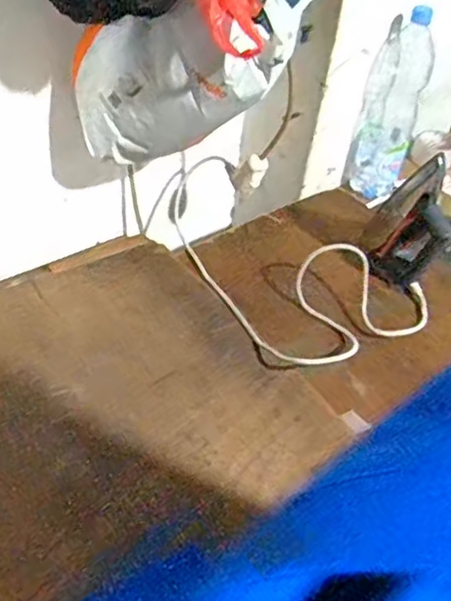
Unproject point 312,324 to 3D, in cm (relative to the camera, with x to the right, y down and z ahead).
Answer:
(13.5, 3.7, 97.1)

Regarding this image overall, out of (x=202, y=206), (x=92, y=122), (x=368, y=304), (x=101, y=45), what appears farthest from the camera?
(x=202, y=206)

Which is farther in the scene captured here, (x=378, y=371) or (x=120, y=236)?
(x=120, y=236)

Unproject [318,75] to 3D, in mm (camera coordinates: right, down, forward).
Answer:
(152, -366, 1028)

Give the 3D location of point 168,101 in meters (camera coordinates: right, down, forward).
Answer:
(-0.072, -0.249, 0.785)

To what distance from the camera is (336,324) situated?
0.955 m

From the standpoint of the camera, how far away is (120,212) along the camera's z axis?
112.6cm

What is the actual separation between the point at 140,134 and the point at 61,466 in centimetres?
44.1

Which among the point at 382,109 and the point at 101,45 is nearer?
the point at 101,45

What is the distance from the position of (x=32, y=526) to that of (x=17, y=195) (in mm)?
510

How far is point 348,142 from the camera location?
116.9cm

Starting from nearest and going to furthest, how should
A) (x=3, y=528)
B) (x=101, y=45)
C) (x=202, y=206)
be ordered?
(x=3, y=528), (x=101, y=45), (x=202, y=206)

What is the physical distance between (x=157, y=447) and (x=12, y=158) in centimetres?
48.2

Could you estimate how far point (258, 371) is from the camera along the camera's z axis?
2.903 feet

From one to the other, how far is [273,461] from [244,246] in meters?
0.410

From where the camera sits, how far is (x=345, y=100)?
1.092 meters

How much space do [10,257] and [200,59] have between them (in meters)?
0.493

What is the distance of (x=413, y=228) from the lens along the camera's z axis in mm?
987

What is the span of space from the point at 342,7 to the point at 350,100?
18.1cm

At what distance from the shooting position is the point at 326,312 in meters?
0.975

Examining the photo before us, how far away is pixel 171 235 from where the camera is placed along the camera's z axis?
1218mm

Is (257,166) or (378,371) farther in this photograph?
(257,166)

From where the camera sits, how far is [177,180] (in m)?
1.190
